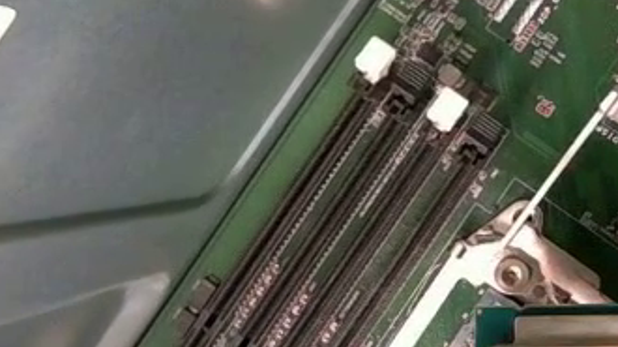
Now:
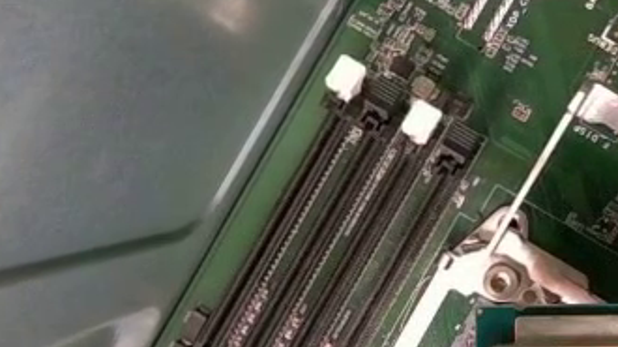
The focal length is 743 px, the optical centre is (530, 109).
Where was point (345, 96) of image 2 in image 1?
[372, 78]
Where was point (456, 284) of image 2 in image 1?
[466, 273]
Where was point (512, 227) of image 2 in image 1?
[528, 222]
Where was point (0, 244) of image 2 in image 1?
[32, 196]
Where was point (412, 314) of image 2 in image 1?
[421, 300]
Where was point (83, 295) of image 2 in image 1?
[101, 254]
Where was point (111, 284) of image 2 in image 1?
[128, 245]
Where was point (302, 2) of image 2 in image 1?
out of view
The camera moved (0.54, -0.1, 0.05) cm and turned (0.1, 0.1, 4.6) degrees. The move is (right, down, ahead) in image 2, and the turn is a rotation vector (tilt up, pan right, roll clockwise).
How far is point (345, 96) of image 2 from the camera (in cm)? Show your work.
In image 1: (372, 78)
Lens distortion: small
With the camera's turn undone = (372, 78) rotated by (-0.1, -0.1, -4.6) degrees = (369, 92)
Parallax in x = 369 - 345 = 24 px
Pixels from centre = 369 - 530 = -161 px
Depth = (focal length · move right - pixels from centre · move ahead) / parallax = (743 · 0.54 - (-161) · 0.05) / 24 = (401.22 - (-8.05)) / 24 = 409.27 / 24 = 17.1 cm
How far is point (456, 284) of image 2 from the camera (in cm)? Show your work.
In image 1: (466, 273)
Lens distortion: small
With the camera's turn undone = (466, 273) rotated by (-0.1, -0.1, -4.6) degrees = (478, 279)
Parallax in x = 478 - 456 = 22 px
Pixels from centre = 478 - 530 = -52 px
Depth = (focal length · move right - pixels from centre · move ahead) / parallax = (743 · 0.54 - (-52) · 0.05) / 22 = (401.22 - (-2.6)) / 22 = 403.82 / 22 = 18.4 cm
